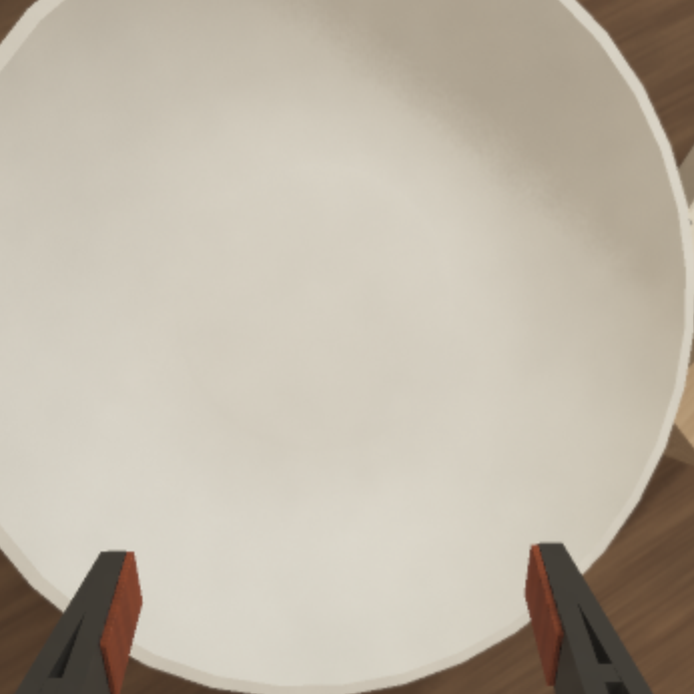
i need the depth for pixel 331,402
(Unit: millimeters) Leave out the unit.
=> 246
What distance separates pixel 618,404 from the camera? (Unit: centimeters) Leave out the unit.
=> 24.4
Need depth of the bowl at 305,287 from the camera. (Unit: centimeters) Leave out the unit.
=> 24.1
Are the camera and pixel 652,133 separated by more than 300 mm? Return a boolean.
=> false
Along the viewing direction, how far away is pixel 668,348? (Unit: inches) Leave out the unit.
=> 9.3
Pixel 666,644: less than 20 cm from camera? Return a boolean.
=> false
